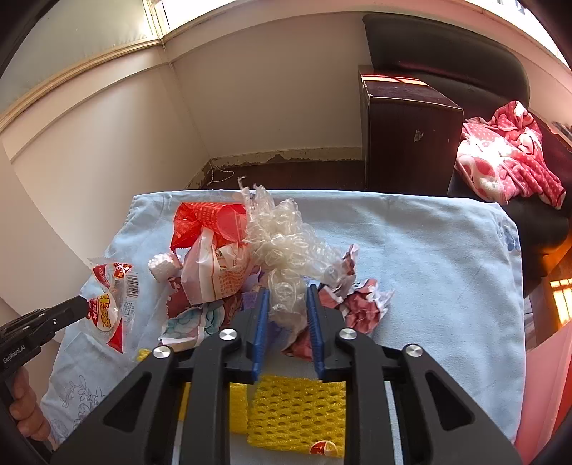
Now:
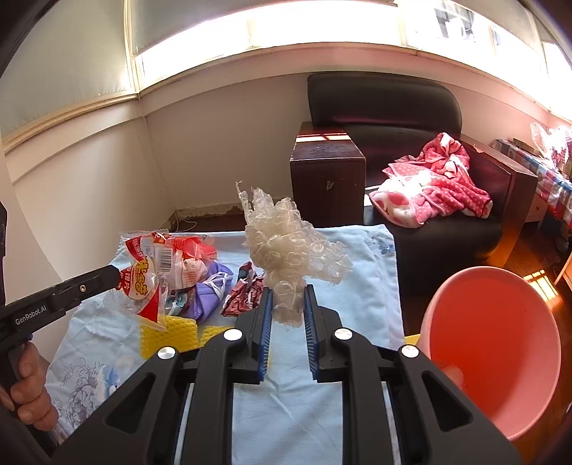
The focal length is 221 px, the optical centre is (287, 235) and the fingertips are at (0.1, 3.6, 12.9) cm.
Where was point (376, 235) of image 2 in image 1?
[502, 221]
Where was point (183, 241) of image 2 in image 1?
[216, 213]
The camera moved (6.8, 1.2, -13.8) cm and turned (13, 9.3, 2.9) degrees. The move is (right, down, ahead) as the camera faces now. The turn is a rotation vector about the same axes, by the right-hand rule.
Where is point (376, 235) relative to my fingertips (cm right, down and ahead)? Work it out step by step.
Same point in image 1: (502, 221)
Lens distortion: too large to triangulate
Estimated depth ≈ 32.7 cm
Right of the camera ≈ 14.0 cm
Down from the camera ≈ 0.0 cm
From the fingertips = (right, down, depth) - fingertips = (14.0, 0.0, 32.7) - (0.1, 3.6, 12.9) = (13.9, -3.6, 19.8) cm
Is that point where the fingertips would close? no
